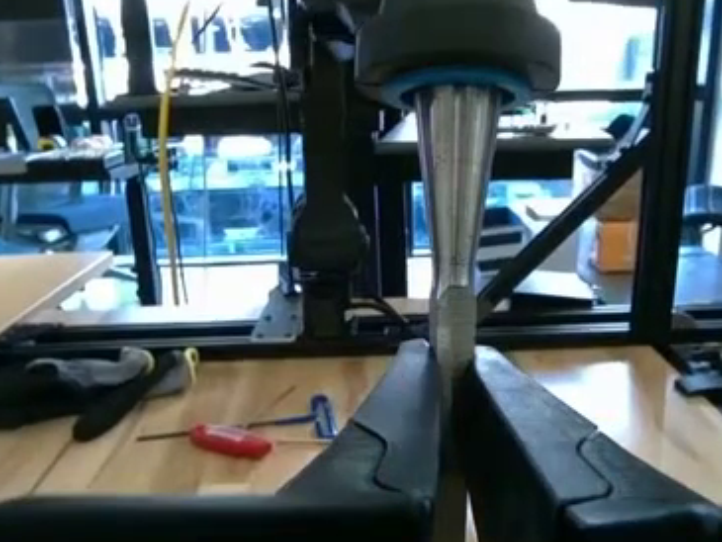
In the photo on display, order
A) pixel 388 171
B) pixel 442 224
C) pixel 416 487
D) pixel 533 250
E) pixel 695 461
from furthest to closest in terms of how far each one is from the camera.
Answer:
pixel 388 171, pixel 533 250, pixel 695 461, pixel 442 224, pixel 416 487

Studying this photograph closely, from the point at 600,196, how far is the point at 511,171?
31.5 cm

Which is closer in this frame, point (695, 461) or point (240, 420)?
point (695, 461)

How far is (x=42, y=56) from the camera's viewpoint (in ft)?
10.506

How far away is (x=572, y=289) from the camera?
825 mm

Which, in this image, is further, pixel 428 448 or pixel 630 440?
pixel 630 440

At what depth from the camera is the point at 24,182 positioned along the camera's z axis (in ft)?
6.590

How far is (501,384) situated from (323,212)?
57.2 centimetres

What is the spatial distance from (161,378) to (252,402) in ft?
0.339

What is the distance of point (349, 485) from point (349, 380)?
612 millimetres

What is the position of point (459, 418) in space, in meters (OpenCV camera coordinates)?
(0.014, 0.021, 0.093)

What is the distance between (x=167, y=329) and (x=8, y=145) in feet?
6.069

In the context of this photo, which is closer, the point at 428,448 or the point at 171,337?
the point at 428,448

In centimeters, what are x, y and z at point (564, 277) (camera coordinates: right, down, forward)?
(27.9, 0.9, 86.9)

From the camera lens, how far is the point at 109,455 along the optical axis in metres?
0.546

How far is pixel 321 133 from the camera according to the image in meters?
0.620

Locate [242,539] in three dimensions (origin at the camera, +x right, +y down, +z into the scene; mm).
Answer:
(-6, 15, 35)

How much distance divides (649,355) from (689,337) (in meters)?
0.057

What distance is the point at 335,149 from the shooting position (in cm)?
62.5

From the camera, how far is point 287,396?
63.8 cm

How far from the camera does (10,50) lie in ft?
10.481

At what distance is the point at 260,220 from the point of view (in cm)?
339.0

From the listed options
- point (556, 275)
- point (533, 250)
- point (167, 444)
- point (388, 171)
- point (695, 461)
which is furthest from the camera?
point (388, 171)
